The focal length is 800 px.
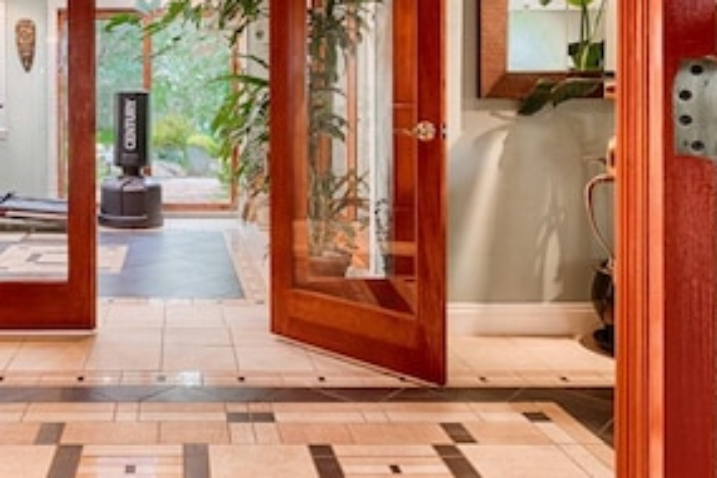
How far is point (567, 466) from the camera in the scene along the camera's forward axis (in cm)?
269

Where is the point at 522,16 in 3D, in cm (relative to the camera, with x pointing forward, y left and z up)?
(385, -74, 105)

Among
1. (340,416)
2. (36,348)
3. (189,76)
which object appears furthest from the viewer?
(189,76)

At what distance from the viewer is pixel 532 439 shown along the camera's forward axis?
9.46 ft

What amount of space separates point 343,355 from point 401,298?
1.21 ft

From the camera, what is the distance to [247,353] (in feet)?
11.8

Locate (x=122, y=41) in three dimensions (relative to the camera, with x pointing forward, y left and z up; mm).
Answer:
(8574, 2667, 2234)

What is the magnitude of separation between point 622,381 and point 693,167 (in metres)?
0.61

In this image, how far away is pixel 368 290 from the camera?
3569mm

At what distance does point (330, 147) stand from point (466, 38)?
0.84 meters

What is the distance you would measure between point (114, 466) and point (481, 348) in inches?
75.4

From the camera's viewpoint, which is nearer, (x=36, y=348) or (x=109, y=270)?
(x=36, y=348)

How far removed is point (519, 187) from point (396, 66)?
37.6 inches

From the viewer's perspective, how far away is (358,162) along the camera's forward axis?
362cm

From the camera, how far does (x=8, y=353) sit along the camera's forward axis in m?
3.40

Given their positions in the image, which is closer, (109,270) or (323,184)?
(323,184)

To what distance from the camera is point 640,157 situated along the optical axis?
0.97m

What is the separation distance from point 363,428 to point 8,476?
1.17 metres

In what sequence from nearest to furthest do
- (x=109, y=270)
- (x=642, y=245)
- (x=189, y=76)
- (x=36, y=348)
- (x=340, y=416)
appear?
1. (x=642, y=245)
2. (x=340, y=416)
3. (x=36, y=348)
4. (x=109, y=270)
5. (x=189, y=76)

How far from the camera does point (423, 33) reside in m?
3.17

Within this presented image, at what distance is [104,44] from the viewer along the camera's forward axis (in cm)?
847

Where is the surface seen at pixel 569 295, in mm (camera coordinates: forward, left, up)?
(4103, -943, -238)
